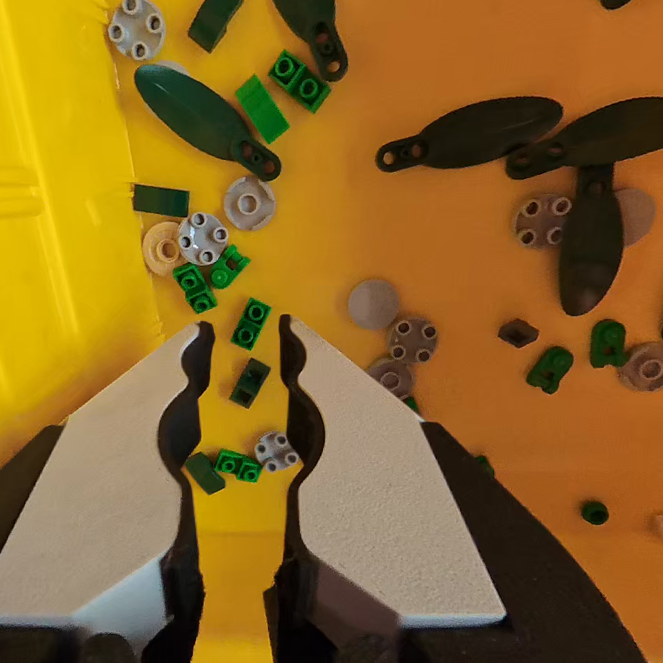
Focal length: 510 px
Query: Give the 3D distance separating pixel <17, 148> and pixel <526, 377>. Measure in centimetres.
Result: 15.6cm.
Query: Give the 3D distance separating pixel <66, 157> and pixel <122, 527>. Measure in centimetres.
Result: 9.4cm.
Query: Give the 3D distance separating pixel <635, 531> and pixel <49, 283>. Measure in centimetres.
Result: 20.2cm.
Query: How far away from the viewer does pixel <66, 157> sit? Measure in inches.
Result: 4.7in.
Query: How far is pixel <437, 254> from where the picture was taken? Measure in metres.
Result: 0.164m.
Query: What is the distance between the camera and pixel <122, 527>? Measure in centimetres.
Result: 6.9cm.
